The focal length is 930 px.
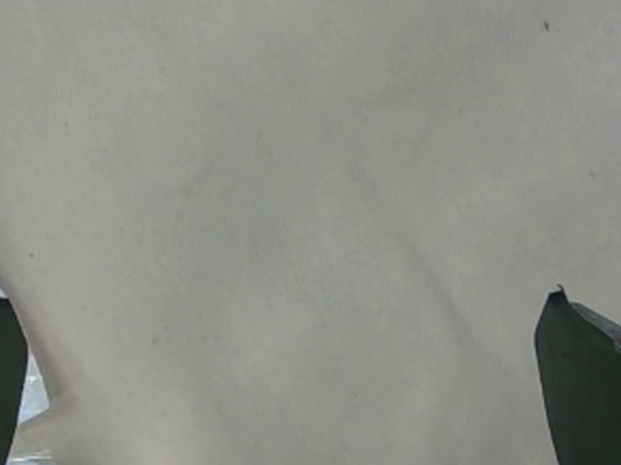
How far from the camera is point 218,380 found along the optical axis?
0.239 metres

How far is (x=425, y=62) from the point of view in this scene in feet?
0.822

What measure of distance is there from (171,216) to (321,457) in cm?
7.4

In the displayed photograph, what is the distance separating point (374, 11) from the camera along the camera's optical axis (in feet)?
0.824

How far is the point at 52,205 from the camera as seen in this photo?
241 millimetres

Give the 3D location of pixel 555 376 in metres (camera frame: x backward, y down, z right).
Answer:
(-0.142, 0.022, 0.037)

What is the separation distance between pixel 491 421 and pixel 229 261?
0.262 ft

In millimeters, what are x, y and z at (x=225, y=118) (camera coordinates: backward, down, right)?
(-246, -31, -23)

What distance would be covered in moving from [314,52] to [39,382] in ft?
0.371

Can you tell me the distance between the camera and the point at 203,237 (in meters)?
0.243

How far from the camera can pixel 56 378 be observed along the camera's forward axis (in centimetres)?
23.7

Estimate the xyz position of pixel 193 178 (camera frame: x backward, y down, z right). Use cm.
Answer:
(-24.4, -1.4, -3.1)

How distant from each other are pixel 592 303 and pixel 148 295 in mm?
117

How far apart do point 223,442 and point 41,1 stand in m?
0.127

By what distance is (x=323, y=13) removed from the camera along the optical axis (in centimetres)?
25.0

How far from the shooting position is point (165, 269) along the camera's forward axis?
241 millimetres

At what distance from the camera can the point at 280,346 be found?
0.789ft

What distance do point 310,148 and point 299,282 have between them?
0.118 ft
